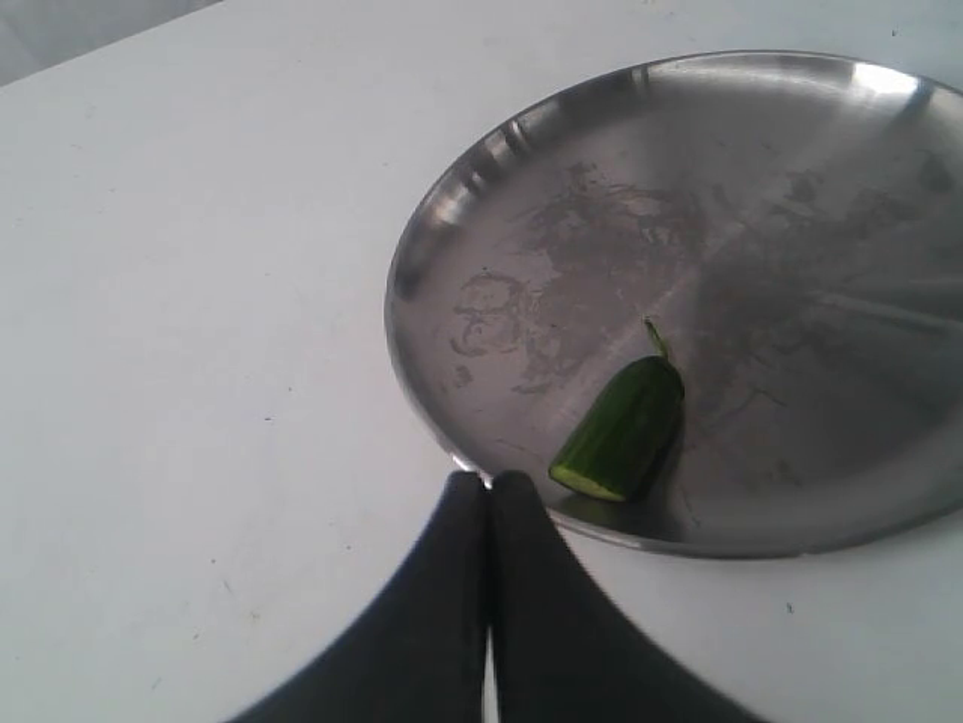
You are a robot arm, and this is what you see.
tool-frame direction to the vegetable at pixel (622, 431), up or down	down
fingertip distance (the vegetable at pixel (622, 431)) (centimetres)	10
